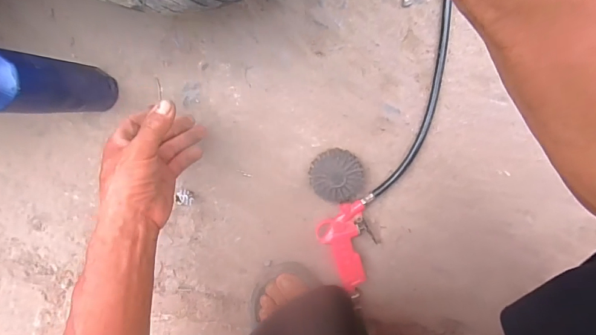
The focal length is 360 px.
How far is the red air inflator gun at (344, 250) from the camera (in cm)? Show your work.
Edges: (357, 199), (350, 293)
True size ≈ 13.3 cm
Size in the image = √((357 - 350)² + (293 - 199)²) = 94 px
Depth = focal length · true size / size in the image = 360 · 13.3 / 94 = 50.9 cm
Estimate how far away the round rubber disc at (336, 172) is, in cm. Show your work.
Edges: (308, 175), (364, 175)
True size ≈ 7.6 cm
Size in the image = 364 - 308 = 56 px
Depth = focal length · true size / size in the image = 360 · 7.6 / 56 = 48.9 cm
